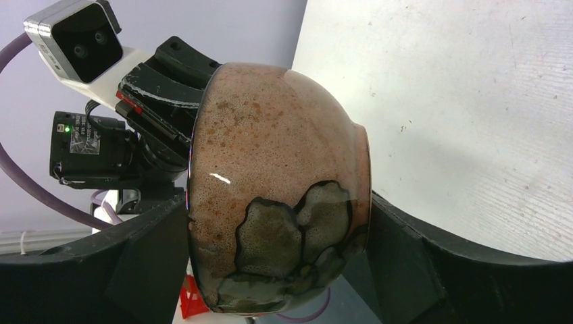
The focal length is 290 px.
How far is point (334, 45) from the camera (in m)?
0.567
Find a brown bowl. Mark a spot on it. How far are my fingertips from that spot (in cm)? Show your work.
Where the fingertips would meet: at (278, 197), depth ≈ 14.9 cm
Brown bowl: at (279, 181), depth ≈ 10.6 cm
Forward = object depth - fingertip depth = 10.6 - 14.9 = -4.3 cm
Right of the fingertips ≈ 0.1 cm
Down from the fingertips ≈ -1.1 cm
Total distance = sqrt(forward^2 + right^2 + down^2) = sqrt((-4.3)^2 + 0.1^2 + (-1.1)^2) = 4.4 cm
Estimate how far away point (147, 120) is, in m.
0.213
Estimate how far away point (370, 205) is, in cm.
12.5
